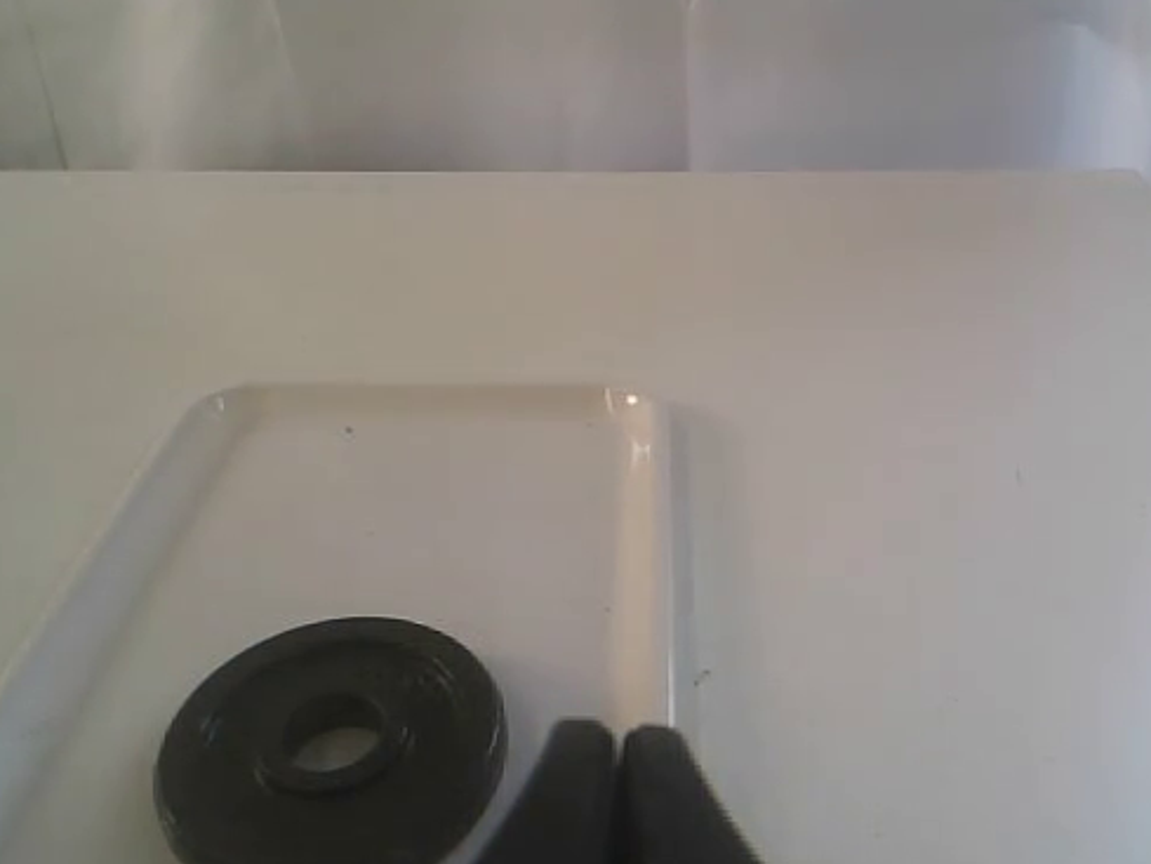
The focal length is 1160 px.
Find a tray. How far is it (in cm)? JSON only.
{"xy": [486, 514], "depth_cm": 42.7}
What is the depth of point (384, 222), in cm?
64.6
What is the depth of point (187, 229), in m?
0.646
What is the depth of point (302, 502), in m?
0.437
